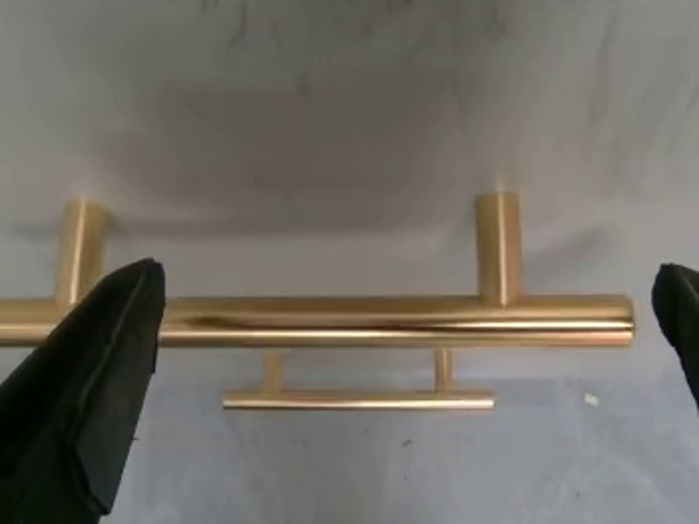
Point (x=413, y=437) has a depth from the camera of 19.0 inches.
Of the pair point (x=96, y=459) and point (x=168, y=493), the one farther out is point (x=168, y=493).
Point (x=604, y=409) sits 18.6 inches from the camera.
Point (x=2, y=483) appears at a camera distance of 3.3 inches.
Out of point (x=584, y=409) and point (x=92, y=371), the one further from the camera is point (x=584, y=409).
